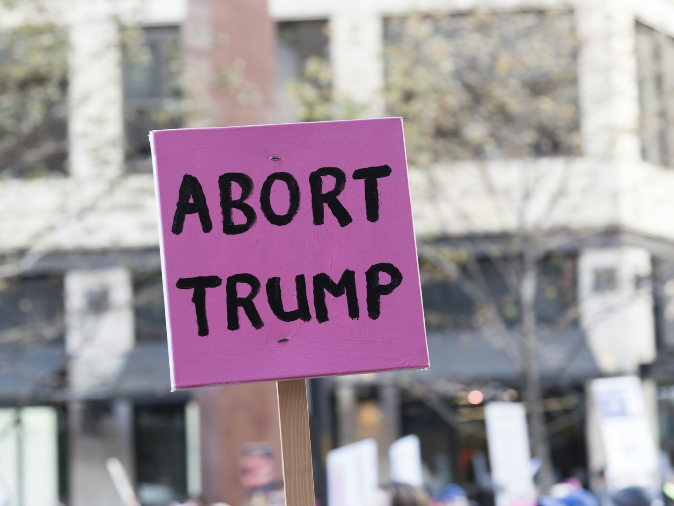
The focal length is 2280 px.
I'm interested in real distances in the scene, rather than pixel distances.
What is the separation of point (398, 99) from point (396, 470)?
9.58 m

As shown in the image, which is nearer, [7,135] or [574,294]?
[7,135]

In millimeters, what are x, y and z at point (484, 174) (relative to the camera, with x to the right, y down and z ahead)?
(1987, -1052, 30737)

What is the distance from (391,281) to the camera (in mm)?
5730

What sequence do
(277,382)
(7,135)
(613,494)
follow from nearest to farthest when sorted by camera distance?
(277,382)
(613,494)
(7,135)

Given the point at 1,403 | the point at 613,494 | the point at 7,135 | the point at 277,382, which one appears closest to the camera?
the point at 277,382

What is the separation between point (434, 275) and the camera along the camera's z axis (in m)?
33.2

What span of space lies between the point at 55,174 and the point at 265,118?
113 inches

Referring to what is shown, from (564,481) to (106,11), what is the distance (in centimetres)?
1781

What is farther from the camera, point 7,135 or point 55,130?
point 55,130

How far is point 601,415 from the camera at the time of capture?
20939 mm

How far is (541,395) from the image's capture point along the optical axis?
40227 millimetres

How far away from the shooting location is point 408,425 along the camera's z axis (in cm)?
4023

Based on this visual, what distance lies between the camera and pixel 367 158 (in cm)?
584

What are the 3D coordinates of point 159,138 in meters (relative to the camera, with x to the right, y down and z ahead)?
(-0.44, -0.28, 5.59)

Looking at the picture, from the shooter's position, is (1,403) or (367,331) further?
(1,403)

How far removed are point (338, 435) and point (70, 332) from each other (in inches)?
369

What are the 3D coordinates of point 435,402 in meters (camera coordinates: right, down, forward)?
(1.67, 2.53, 38.61)

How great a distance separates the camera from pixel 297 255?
18.6ft

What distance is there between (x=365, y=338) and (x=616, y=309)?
105 feet

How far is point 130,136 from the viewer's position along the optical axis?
39.3 m

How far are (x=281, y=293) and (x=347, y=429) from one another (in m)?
34.5

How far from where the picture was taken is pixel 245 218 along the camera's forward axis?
5.65 meters
